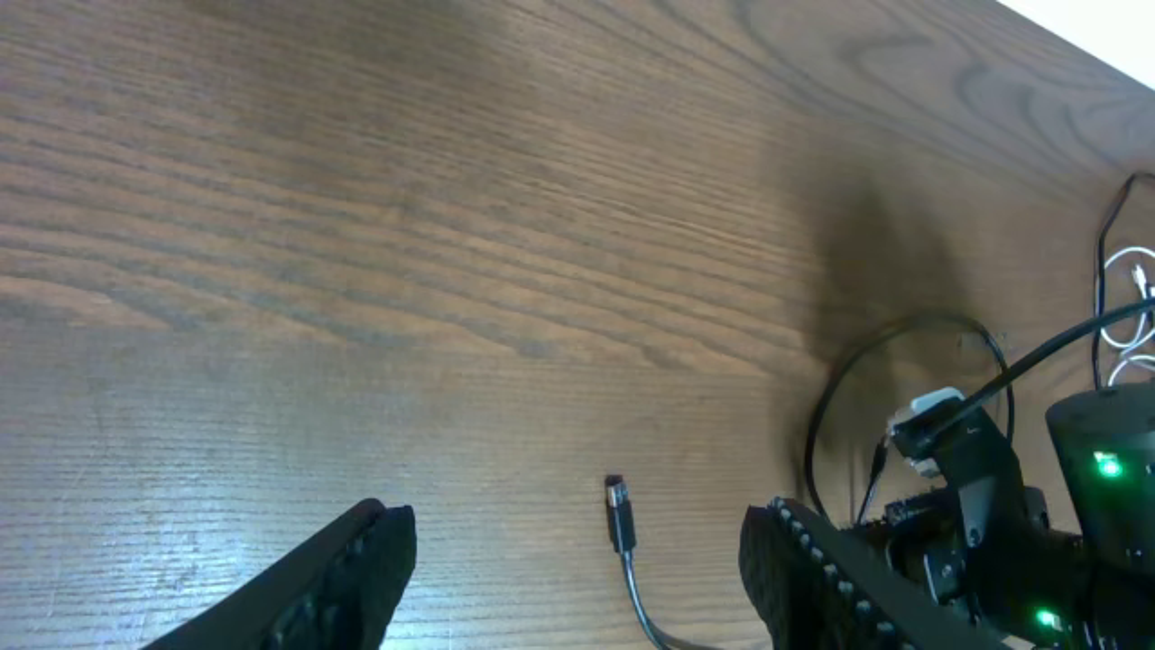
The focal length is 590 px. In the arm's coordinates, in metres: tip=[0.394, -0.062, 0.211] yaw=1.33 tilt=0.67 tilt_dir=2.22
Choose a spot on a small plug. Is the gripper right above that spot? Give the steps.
Small plug: pixel (619, 511)
Where the gripper would land: (379, 410)
Gap right in the picture ≈ 0.136 m
Gap up in the picture ≈ -0.062 m
Picture right, in the arm's axes = (cos(yaw), sin(yaw)) = (cos(1.33), sin(1.33)) = (0.238, 0.971)
Picture up, in the arm's axes = (-sin(yaw), cos(yaw)) = (-0.971, 0.238)
Move = gap right · picture right + gap up · picture up = 0.136 · (0.238, 0.971) + (-0.062) · (-0.971, 0.238) = (0.093, 0.117) m
New position = tip + move = (0.394, -0.062) + (0.093, 0.117) = (0.487, 0.055) m
Distance to move = √(0.093² + 0.117²) = 0.149 m
Lined up (within 0.02 m)? 0.149 ≥ 0.02, so no
